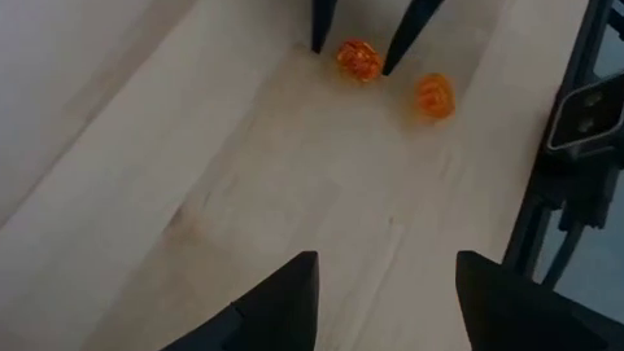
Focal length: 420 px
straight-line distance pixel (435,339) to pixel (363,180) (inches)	3.3
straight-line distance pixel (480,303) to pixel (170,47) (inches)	6.7
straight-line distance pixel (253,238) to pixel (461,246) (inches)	4.2
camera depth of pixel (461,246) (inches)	8.3
